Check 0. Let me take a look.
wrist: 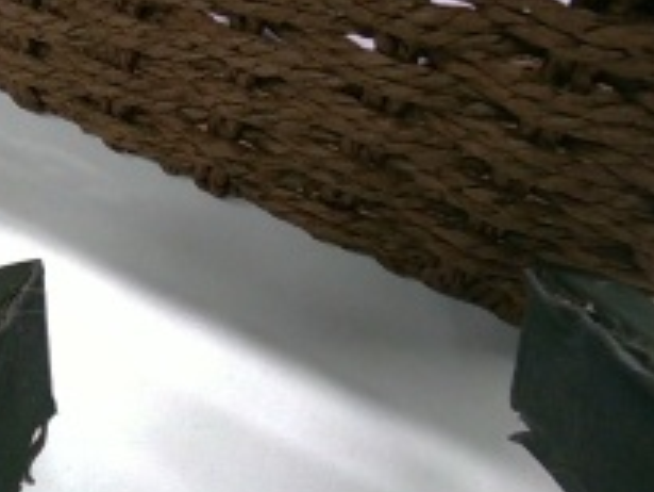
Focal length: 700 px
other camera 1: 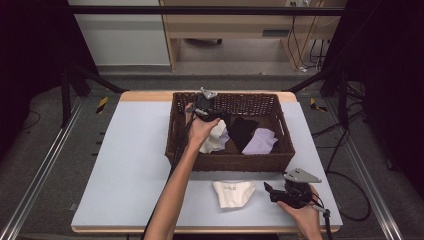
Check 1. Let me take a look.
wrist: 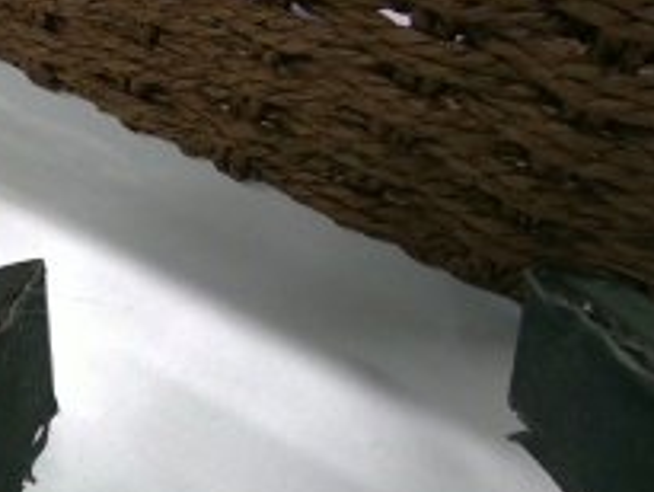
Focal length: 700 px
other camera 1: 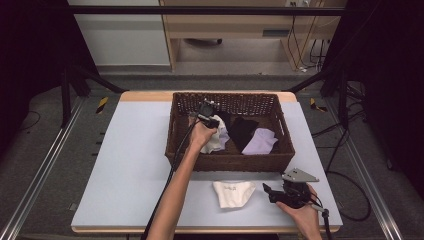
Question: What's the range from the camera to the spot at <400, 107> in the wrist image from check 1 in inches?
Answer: 4.6 in, roughly.

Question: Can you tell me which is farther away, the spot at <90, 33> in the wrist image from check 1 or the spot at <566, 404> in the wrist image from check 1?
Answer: The spot at <90, 33> in the wrist image from check 1, it's more distant.

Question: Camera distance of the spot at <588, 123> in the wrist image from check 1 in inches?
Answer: 4.2 in or so.

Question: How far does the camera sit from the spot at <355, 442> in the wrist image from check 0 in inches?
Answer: 4.9 in.

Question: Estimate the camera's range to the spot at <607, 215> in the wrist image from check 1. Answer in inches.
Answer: 4.5 in, roughly.

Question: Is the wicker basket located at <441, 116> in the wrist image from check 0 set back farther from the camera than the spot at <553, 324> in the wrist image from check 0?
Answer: yes

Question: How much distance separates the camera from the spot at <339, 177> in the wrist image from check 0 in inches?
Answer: That's 5.2 in.

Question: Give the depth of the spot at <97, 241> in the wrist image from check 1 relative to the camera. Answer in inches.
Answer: The spot at <97, 241> in the wrist image from check 1 sits about 5.4 in away.

